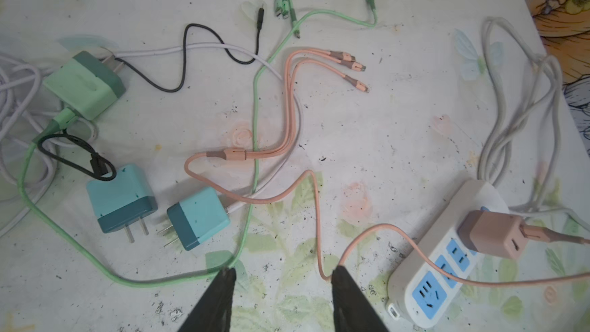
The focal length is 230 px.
### If this photo were rotated 180 degrees, would the teal plug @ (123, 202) end up left of centre?
no

### Pulling the teal plug to centre it in the picture: is the trailing edge its left or right side?
left

### Would the teal charger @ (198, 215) sit on the right once the photo is rotated through 180 degrees?
yes

### With 12 o'clock as straight ahead, which is closer to the direction of the teal charger for a viewer at the camera looking where it looks: 9 o'clock or 3 o'clock?
9 o'clock

